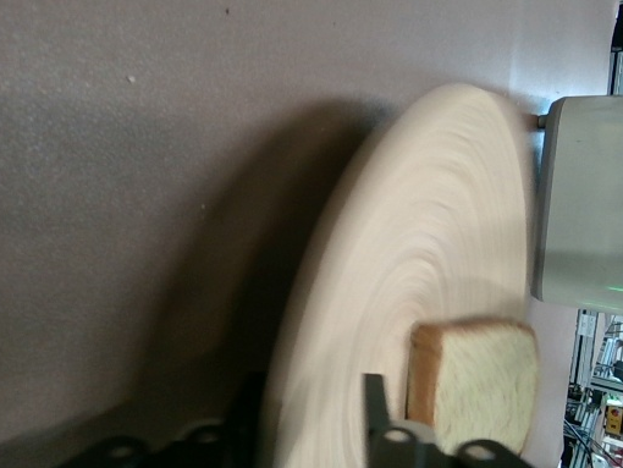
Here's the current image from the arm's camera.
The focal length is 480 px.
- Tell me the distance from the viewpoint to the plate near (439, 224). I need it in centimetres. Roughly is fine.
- ~25 cm
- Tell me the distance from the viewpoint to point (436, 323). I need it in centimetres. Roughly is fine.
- ~27 cm
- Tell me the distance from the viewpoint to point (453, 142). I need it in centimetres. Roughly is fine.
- ~24 cm
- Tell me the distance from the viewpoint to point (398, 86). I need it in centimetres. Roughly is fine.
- ~25 cm
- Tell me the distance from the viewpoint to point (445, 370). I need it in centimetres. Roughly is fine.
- ~25 cm
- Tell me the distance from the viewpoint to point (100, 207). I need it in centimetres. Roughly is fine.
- ~13 cm
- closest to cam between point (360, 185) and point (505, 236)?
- point (360, 185)
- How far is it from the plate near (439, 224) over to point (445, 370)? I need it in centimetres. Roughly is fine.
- ~8 cm
